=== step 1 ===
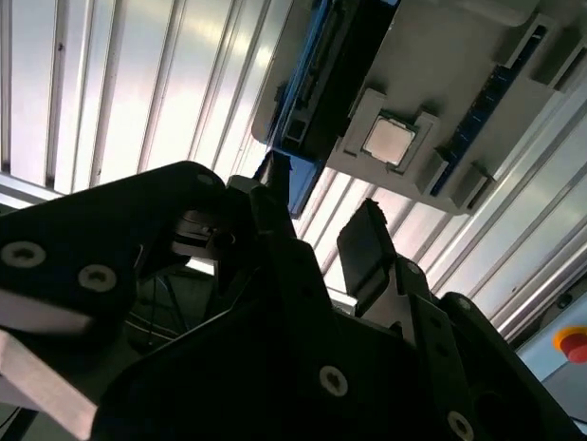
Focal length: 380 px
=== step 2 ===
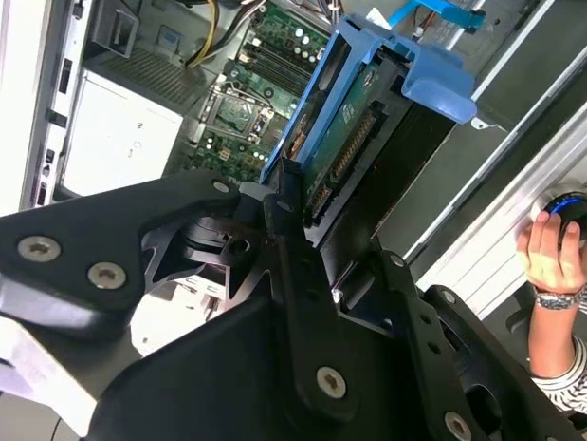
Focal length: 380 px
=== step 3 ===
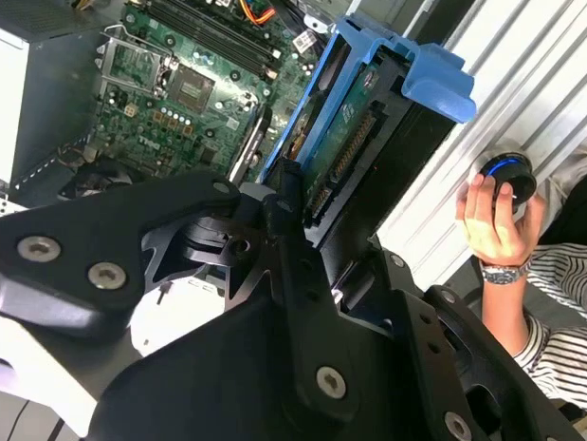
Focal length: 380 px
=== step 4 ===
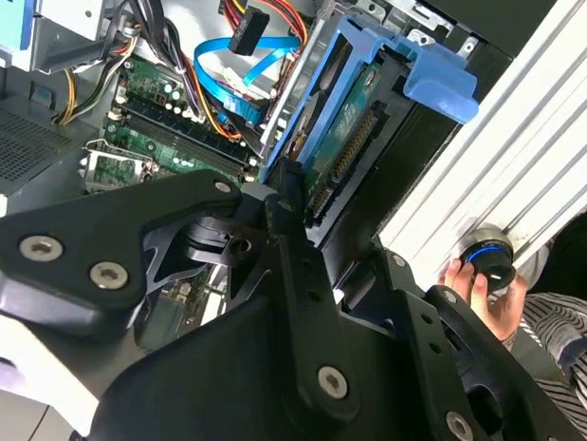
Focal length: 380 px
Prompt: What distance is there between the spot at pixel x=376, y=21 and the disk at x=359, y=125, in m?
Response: Approximately 0.130 m.

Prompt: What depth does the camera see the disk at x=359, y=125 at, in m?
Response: About 0.115 m.

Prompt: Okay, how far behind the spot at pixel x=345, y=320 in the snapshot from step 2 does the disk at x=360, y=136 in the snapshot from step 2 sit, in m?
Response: 0.026 m behind.

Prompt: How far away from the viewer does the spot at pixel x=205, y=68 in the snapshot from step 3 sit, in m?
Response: Around 0.409 m.

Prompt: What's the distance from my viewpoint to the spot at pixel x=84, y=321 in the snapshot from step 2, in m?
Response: Roughly 0.062 m.

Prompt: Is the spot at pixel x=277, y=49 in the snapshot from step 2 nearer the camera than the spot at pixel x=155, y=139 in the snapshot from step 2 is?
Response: No.

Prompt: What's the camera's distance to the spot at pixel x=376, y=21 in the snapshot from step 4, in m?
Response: Approximately 0.211 m.

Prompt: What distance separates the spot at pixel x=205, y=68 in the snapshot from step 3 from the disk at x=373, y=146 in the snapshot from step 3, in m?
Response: I get 0.348 m.

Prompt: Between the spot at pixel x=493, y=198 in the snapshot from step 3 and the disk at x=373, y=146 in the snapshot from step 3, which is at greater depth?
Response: I'd go with the spot at pixel x=493, y=198 in the snapshot from step 3.

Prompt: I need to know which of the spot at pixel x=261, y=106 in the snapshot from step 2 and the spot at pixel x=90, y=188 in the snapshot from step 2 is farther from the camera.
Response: The spot at pixel x=261, y=106 in the snapshot from step 2 is further.

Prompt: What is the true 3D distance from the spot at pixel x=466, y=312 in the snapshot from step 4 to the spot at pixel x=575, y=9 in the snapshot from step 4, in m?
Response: Somewhere around 0.384 m.

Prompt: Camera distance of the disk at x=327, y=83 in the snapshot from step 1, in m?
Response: Around 0.146 m.

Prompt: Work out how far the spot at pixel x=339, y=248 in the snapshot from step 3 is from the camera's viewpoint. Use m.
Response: About 0.134 m.

